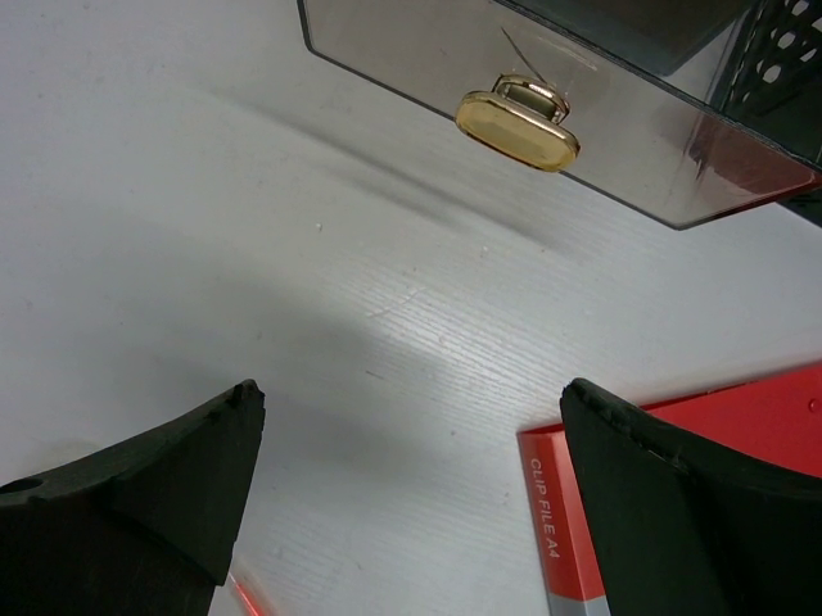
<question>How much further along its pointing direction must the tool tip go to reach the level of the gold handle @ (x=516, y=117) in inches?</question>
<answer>2.2</answer>
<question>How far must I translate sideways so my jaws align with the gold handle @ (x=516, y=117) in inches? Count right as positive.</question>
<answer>+1.2</answer>
